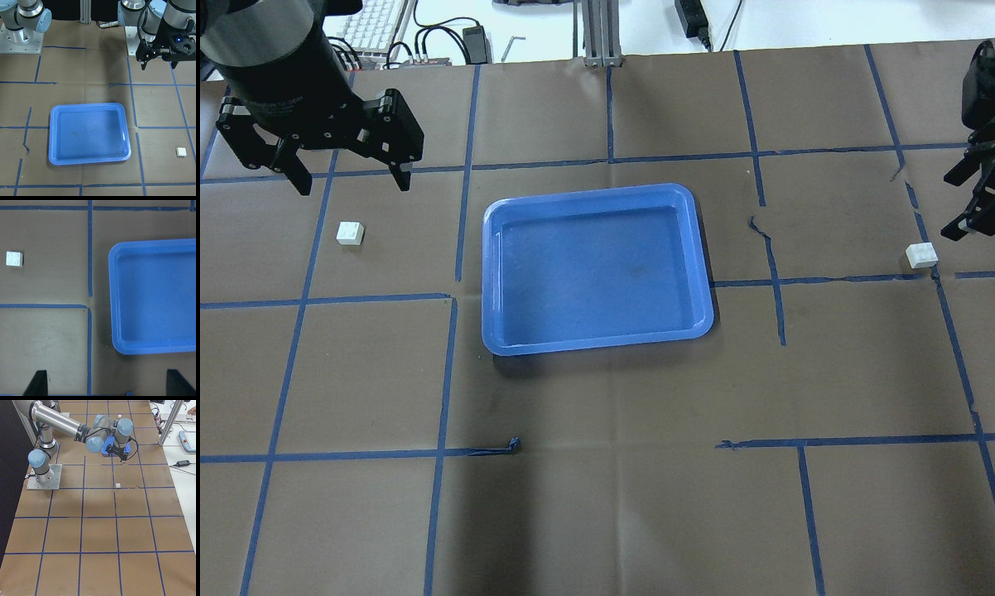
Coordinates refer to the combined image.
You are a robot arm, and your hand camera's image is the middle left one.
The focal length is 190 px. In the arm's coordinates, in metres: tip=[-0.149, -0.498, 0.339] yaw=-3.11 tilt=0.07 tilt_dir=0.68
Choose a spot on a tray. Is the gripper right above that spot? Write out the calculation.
Tray: pixel (113, 305)
Spot straight below the gripper: (104, 304)
Offset right in the picture ≈ 0.021 m
Offset up in the picture ≈ 0.005 m
Picture right, in the arm's axes = (cos(yaw), sin(yaw)) = (cos(-3.11), sin(-3.11)) = (-1.000, -0.032)
Picture up, in the arm's axes = (-sin(yaw), cos(yaw)) = (0.032, -1.000)
Move = offset right * picture right + offset up * picture up = 0.021 * (-1.000, -0.032) + 0.005 * (0.032, -1.000) = (-0.021, -0.006) m
New position = tip + move = (-0.149, -0.498) + (-0.021, -0.006) = (-0.170, -0.504) m
Length of the move = sqrt((-0.021)^2 + (-0.006)^2) = 0.022 m
Lined up (within 0.02 m)? 0.022 >= 0.02, so no
